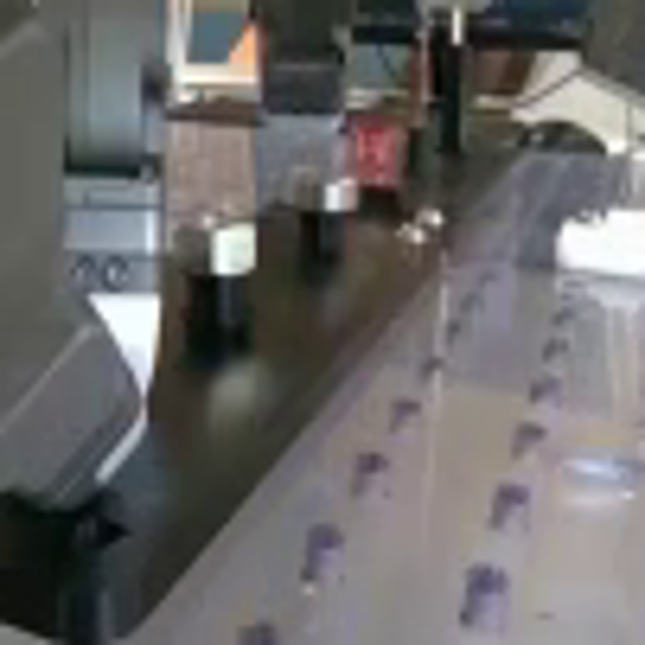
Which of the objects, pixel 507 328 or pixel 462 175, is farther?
pixel 462 175

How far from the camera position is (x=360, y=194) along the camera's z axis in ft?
1.075

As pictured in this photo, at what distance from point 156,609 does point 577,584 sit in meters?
0.060

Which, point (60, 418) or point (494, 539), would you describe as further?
point (494, 539)

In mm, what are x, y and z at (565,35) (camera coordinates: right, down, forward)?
(294, -264, 1084)

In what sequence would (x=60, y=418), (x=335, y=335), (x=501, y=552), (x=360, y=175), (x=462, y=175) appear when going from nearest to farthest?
(x=60, y=418) → (x=501, y=552) → (x=335, y=335) → (x=360, y=175) → (x=462, y=175)

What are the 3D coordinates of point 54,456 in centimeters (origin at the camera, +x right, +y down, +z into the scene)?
(-3.6, 1.3, 11.5)

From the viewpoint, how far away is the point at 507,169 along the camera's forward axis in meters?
0.397

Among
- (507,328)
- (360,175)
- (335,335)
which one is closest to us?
(335,335)

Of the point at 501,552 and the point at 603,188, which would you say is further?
the point at 603,188

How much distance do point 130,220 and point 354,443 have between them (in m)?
0.052

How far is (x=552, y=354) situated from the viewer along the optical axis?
21.2 centimetres

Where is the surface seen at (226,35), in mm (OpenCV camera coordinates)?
(-321, -722, 2898)

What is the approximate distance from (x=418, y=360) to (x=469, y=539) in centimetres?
7.0

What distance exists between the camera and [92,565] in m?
0.115

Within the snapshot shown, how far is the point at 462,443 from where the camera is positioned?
0.169m

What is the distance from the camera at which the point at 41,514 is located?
4.93 inches

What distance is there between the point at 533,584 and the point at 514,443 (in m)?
0.041

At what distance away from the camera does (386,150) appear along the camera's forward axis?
0.317 metres

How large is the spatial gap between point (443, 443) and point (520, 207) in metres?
0.206

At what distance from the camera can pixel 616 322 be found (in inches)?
9.29

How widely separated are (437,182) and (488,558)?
0.232m

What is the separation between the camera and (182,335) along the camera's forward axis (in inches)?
7.62
